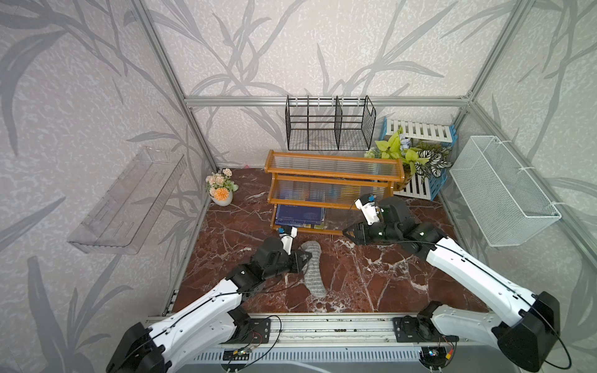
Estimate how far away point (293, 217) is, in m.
0.99
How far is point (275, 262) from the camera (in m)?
0.64
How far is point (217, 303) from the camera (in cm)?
51.2
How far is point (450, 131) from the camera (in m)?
0.99
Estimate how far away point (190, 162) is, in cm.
105.7
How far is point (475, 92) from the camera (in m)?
0.92
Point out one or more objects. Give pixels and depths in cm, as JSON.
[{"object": "grey striped cloth", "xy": [316, 287], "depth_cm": 73.0}, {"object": "orange wooden three-tier bookshelf", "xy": [308, 192], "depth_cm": 107.6}, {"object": "white blue wooden crate", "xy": [427, 186], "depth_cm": 112.6}, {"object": "black wire mesh organizer", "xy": [323, 123], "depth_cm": 107.2}, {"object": "green potted plant", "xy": [397, 146], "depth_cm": 94.3}, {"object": "black white variegated plant", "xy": [436, 154], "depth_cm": 91.3}]
